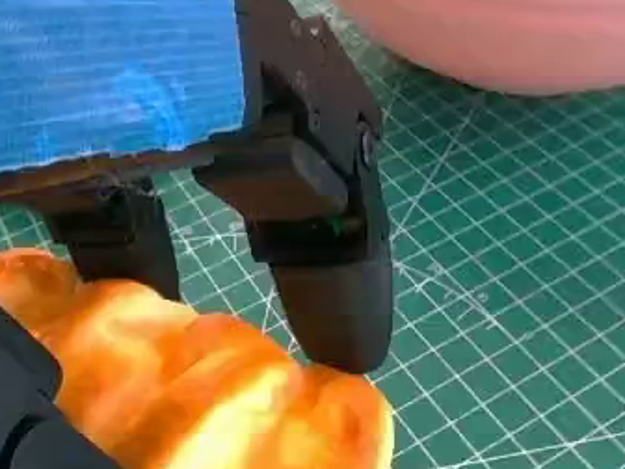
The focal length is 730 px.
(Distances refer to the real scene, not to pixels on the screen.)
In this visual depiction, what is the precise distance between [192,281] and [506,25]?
0.369 ft

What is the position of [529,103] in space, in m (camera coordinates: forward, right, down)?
(0.262, 0.074, -0.045)

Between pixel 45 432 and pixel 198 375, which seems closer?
pixel 45 432

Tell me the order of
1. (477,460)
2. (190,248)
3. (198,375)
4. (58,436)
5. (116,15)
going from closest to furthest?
(116,15)
(58,436)
(198,375)
(477,460)
(190,248)

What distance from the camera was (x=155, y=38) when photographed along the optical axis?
7.0 centimetres

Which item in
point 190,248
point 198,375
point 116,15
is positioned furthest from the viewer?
point 190,248

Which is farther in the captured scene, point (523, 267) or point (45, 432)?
point (523, 267)

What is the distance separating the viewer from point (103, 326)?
132mm

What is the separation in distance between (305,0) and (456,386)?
0.642ft

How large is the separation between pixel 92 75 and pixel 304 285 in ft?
0.24

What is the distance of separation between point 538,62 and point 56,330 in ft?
0.52

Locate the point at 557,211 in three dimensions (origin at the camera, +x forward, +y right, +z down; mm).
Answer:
(226, 72, -7)

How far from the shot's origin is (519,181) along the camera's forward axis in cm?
23.6

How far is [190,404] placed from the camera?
12.4cm

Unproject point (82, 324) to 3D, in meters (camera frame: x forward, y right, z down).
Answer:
(0.131, -0.043, 0.017)

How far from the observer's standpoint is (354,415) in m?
0.14

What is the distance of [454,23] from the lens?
0.21 m

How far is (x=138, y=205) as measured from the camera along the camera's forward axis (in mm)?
140

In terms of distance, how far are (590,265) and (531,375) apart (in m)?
0.04

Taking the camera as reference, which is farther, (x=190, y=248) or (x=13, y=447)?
(x=190, y=248)

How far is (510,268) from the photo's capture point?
0.692 feet

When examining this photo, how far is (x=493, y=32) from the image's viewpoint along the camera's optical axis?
210mm

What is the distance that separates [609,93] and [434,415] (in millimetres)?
145
